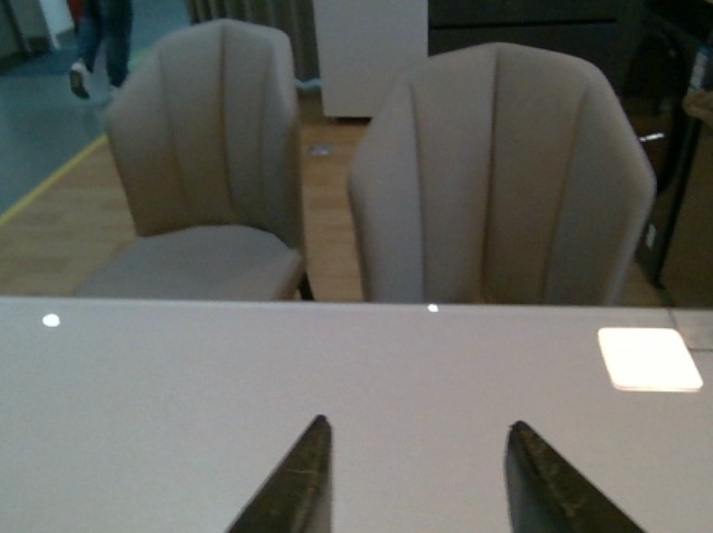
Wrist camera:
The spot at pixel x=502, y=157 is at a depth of 103.8 centimeters.
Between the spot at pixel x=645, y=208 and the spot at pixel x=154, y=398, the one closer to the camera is the spot at pixel x=154, y=398.
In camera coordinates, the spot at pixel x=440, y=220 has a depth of 107.5 centimeters.
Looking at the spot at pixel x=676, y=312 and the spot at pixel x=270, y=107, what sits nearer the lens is the spot at pixel x=676, y=312.
